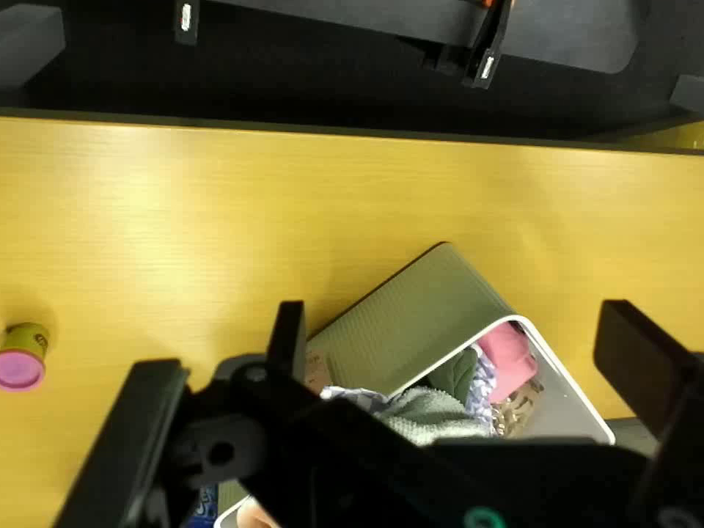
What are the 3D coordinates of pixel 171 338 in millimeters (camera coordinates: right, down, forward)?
(-202, 84, 605)

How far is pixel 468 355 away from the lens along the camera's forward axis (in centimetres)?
54.4

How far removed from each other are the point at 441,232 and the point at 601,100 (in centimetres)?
111.1

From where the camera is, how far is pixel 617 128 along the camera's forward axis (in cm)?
152.1

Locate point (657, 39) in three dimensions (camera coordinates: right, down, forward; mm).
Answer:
(814, -598, 1427)

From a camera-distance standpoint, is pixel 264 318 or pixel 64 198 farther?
pixel 264 318

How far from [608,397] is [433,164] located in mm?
540

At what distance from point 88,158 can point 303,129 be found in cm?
19.7

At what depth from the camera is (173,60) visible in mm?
1173

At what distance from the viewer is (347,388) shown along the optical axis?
53.4 centimetres

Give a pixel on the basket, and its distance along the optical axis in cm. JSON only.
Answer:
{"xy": [413, 314], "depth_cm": 55.8}

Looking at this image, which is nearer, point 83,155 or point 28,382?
point 83,155

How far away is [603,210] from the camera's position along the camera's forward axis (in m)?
0.65

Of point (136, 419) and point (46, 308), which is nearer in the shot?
point (136, 419)

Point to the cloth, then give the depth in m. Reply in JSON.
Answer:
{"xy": [433, 416], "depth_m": 0.493}

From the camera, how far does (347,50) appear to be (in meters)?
1.24

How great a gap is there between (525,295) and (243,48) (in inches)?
33.58

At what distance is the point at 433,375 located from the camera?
1.720 feet

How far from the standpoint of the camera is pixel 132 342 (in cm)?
59.7
